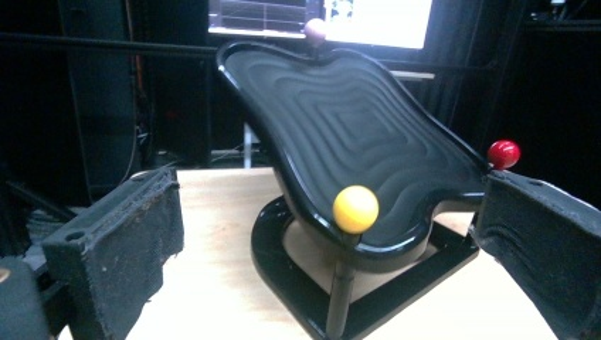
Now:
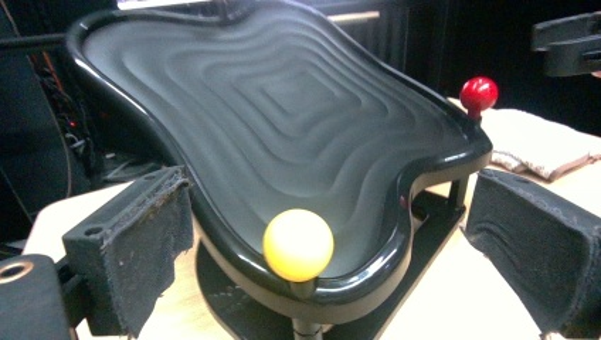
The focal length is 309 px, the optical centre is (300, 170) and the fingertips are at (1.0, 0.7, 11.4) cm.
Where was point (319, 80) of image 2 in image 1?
[378, 117]
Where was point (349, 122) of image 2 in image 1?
[396, 152]
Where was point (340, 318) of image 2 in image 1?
[369, 268]
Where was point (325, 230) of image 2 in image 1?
[374, 202]
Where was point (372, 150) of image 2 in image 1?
[410, 175]
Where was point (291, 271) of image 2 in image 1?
[347, 223]
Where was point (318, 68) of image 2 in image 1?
[378, 108]
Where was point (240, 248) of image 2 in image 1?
[313, 211]
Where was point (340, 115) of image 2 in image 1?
[390, 146]
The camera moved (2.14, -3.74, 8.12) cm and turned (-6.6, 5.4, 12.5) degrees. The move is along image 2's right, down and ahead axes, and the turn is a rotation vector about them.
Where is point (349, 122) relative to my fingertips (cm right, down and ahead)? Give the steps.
Match in image 1: (396, 152)
Lens distortion: small
With the camera's turn undone = (396, 152) rotated by (6.6, -5.4, -12.5) degrees = (356, 100)
Parallax in y = 100 - 122 = -22 px
Pixels from centre = 100 - 170 = -70 px
Depth = (focal length * move down - pixels from centre * move ahead) / parallax = (309 * (-3.74) - (-70) * 8.12) / (-22) = (-1155.66 - (-568.4)) / (-22) = -587.26 / (-22) = 26.7 cm
Right of the camera = (x - centre x) * depth / focal length = (349 - 300) * 26.7 / 309 = 4.2 cm
Down from the camera = (y - centre y) * depth / focal length = (122 - 170) * 26.7 / 309 = -4.1 cm
From the fingertips = (right, down, depth) - fingertips = (4.2, -4.1, 26.7) - (1.0, 0.7, 11.4) = (3.2, -4.8, 15.3) cm
Would the fingertips close on that exact spot? no
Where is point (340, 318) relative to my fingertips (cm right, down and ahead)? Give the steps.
Match in image 1: (369, 268)
Lens distortion: small
With the camera's turn undone = (369, 268) rotated by (6.6, -5.4, -12.5) degrees = (353, 216)
Parallax in y = 216 - 318 = -102 px
Pixels from centre = 216 - 170 = 46 px
Depth = (focal length * move down - pixels from centre * move ahead) / parallax = (309 * (-3.74) - 46 * 8.12) / (-102) = (-1155.66 - 373.52) / (-102) = -1529.18 / (-102) = 15.0 cm
Right of the camera = (x - centre x) * depth / focal length = (340 - 300) * 15.0 / 309 = 1.9 cm
Down from the camera = (y - centre y) * depth / focal length = (318 - 170) * 15.0 / 309 = 7.2 cm
From the fingertips = (right, down, depth) - fingertips = (1.9, 7.2, 15.0) - (1.0, 0.7, 11.4) = (0.9, 6.5, 3.6) cm
Would the fingertips close on that exact spot? no
